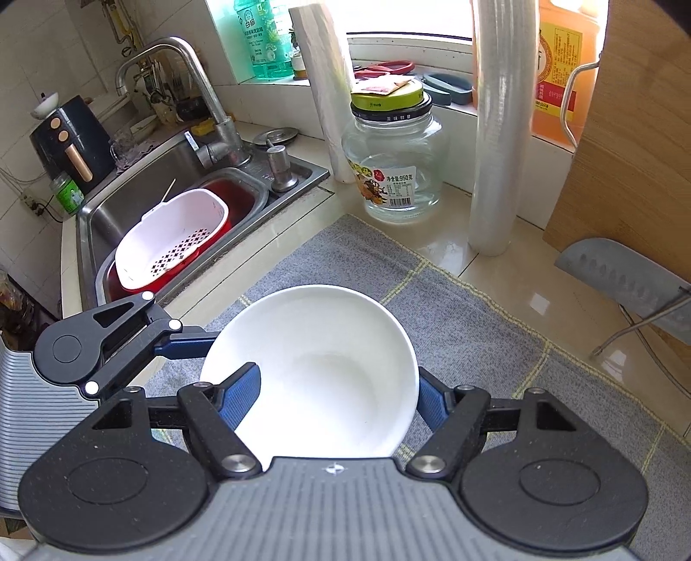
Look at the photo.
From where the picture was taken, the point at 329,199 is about 40.9 centimeters away.
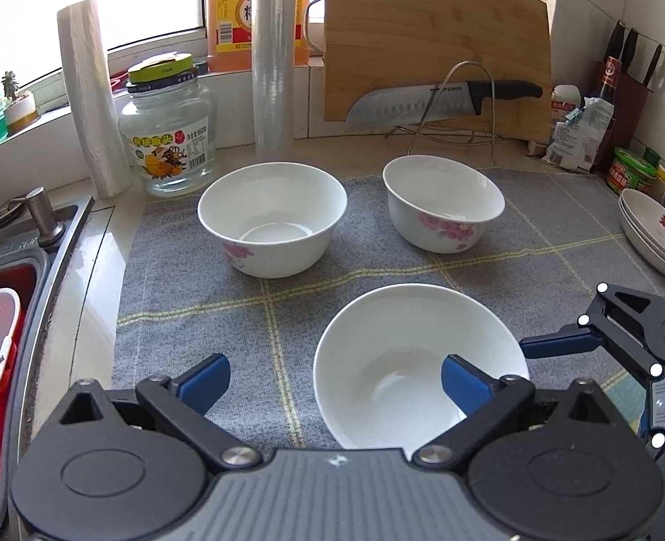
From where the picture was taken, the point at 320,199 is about 27.5 centimeters away.
